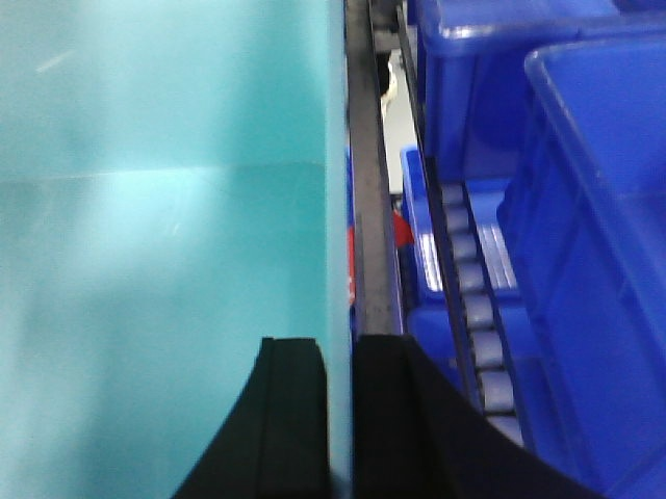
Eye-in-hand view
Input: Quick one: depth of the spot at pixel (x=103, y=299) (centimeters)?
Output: About 21.3 cm from the camera.
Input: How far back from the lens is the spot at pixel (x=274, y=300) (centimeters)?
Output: Roughly 21.4 cm from the viewpoint.
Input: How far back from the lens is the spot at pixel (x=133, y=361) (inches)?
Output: It's roughly 8.0 in from the lens.
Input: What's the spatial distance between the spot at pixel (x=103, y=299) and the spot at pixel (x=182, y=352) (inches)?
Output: It's about 1.6 in.
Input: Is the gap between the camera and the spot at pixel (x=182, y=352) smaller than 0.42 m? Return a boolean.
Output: true
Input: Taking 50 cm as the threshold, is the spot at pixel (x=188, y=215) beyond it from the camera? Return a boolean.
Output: false
